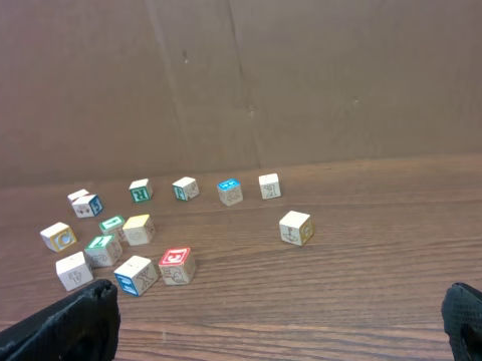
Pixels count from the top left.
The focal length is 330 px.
(1) Before the grasp: does the letter cube located at (136,274) fit within a 88 millimetres grip aperture? Answer yes or no.
Solution: yes
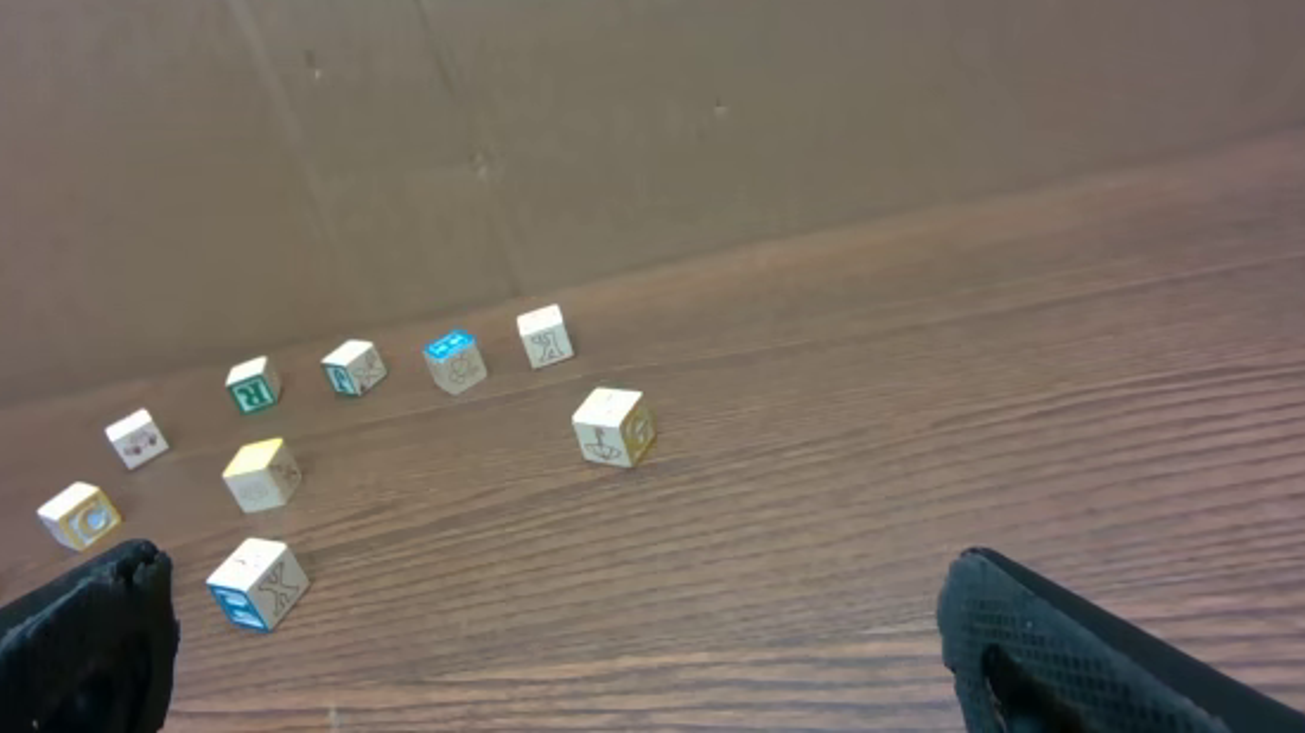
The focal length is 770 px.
(2) Before the grasp: does the pale block located at (257,587) fit within a 22 millimetres grip aperture? Answer yes or no.
Solution: no
